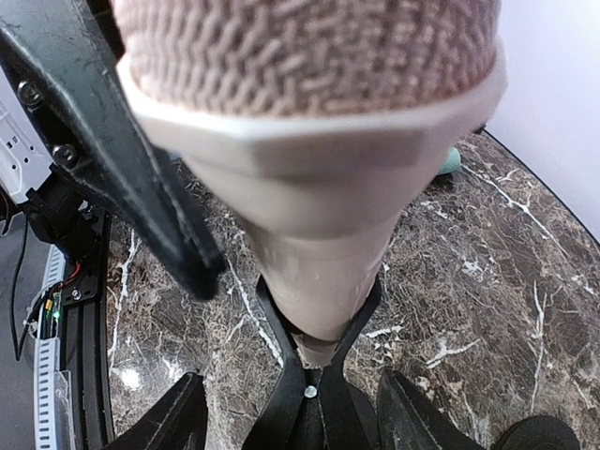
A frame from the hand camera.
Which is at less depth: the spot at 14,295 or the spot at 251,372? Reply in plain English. The spot at 251,372 is closer.
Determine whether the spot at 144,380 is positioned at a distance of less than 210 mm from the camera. no
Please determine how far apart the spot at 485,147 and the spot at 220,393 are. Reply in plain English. I get 569 mm.
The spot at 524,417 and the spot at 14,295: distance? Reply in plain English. Roughly 723 mm in a straight line.
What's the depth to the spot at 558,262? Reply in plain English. Approximately 337 mm.
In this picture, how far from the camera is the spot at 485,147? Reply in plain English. 503 mm, roughly.
